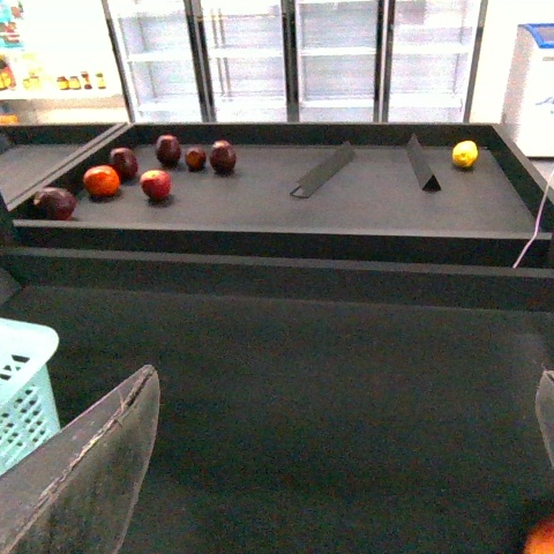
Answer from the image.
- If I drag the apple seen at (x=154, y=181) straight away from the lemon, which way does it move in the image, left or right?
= left
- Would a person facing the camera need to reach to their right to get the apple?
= yes
